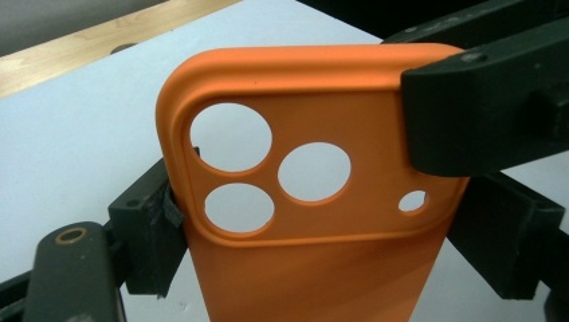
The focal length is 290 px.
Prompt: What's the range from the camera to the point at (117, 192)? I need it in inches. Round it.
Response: The camera is 8 inches from the point at (117, 192).

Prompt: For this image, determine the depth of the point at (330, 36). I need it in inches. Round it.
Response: It's roughly 15 inches from the lens.

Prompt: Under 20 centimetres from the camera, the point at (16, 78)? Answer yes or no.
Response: no

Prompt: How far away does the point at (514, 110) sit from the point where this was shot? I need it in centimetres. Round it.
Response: Close to 5 centimetres.

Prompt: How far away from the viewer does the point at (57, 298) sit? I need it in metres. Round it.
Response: It's about 0.05 metres away.

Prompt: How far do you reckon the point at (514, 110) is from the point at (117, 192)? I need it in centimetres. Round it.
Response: Somewhere around 23 centimetres.

